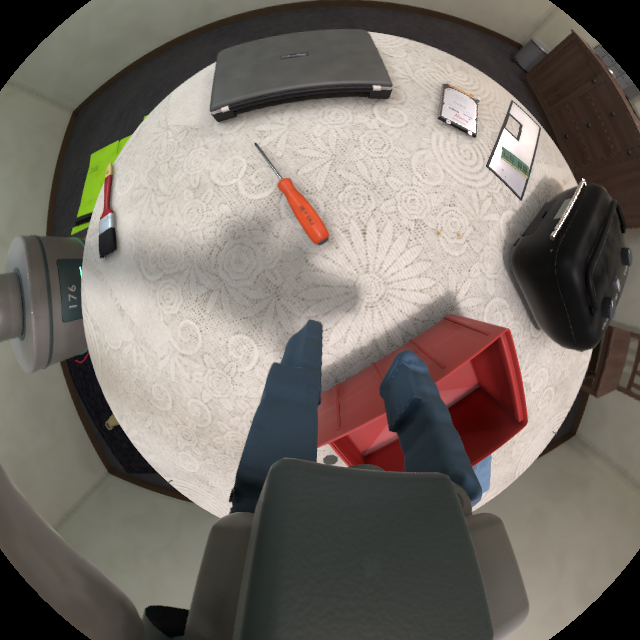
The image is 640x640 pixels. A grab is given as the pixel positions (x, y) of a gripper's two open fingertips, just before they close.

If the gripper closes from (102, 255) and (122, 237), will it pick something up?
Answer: No

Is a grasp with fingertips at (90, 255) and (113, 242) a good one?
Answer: No

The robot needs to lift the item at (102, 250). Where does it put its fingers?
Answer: [[97, 228], [122, 215]]

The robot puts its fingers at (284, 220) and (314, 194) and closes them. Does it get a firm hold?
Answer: Yes

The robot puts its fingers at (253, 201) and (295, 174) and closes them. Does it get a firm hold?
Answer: No

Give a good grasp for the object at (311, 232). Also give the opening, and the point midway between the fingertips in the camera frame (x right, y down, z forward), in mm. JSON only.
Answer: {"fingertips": [[288, 221], [318, 203]], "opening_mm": 45, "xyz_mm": [-21, -137, 281]}

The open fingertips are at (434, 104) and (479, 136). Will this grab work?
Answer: Yes

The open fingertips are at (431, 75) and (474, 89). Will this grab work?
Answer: No

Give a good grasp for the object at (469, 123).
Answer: [[434, 96], [480, 120]]

